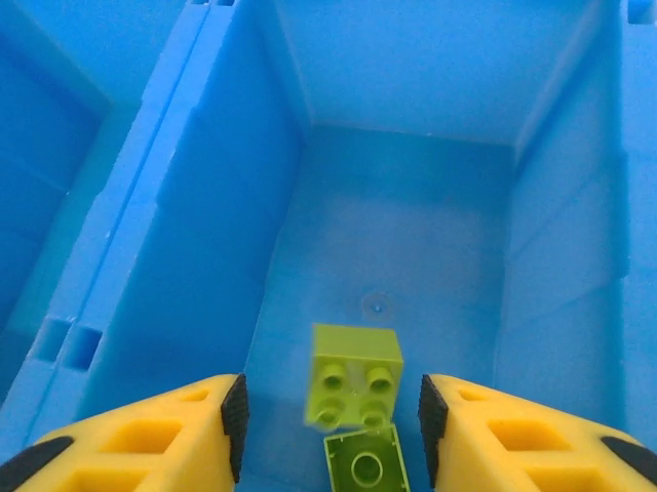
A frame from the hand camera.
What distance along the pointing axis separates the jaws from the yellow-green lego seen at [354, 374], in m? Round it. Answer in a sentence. The yellow-green lego seen at [354, 374] lies ahead of the gripper tips, along the gripper axis, by 0.03m.
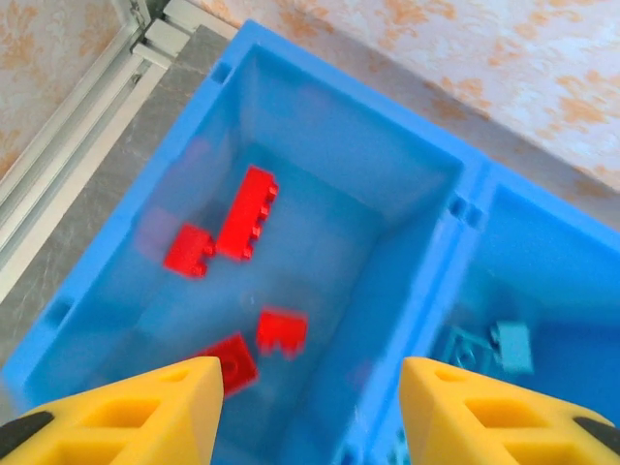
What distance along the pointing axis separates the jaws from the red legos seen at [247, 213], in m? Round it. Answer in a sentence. The red legos seen at [247, 213] lies ahead of the gripper tips, along the gripper axis, by 0.17m.
